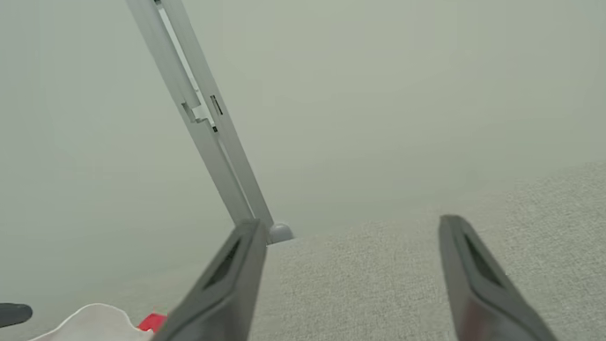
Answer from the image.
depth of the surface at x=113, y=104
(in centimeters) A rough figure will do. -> Approximately 78 centimeters
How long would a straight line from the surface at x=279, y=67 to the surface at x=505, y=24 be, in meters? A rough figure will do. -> Approximately 0.37 meters
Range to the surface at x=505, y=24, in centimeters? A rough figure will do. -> Approximately 68 centimeters
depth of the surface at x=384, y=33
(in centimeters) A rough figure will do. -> Approximately 70 centimeters
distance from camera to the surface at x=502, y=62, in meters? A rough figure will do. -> Approximately 0.70 meters
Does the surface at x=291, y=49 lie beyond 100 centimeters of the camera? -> Nope
